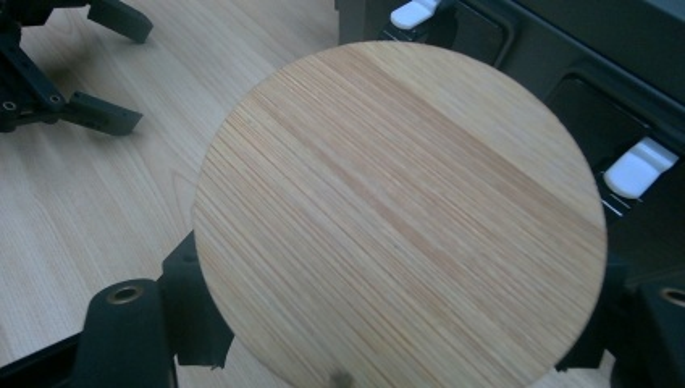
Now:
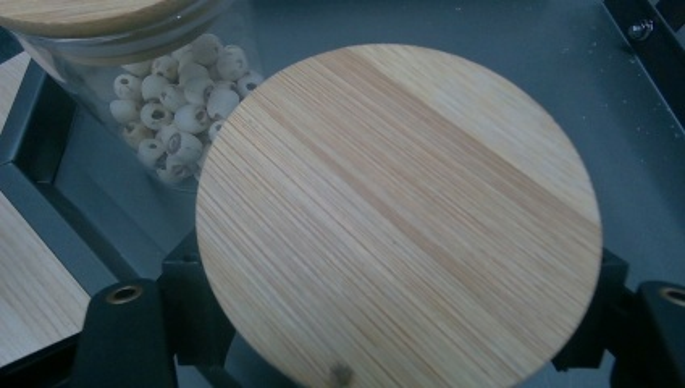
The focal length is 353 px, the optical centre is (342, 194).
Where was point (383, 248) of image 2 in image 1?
moved
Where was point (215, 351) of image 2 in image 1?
on the gripper
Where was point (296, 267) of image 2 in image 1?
moved
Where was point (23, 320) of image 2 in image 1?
[200, 94]
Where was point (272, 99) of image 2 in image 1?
moved
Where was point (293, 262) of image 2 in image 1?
moved
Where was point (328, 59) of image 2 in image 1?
moved
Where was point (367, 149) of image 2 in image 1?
moved
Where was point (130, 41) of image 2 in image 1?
out of view
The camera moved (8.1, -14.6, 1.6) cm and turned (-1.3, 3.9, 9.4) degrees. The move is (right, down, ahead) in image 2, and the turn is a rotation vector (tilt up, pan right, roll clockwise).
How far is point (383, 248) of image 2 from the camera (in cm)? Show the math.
Same point in image 1: it moved, so can't triangulate
Estimated depth: about 5.9 cm
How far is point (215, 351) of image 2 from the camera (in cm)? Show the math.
Same point in image 1: it moves with the camera, so can't triangulate
Estimated depth: about 7.7 cm
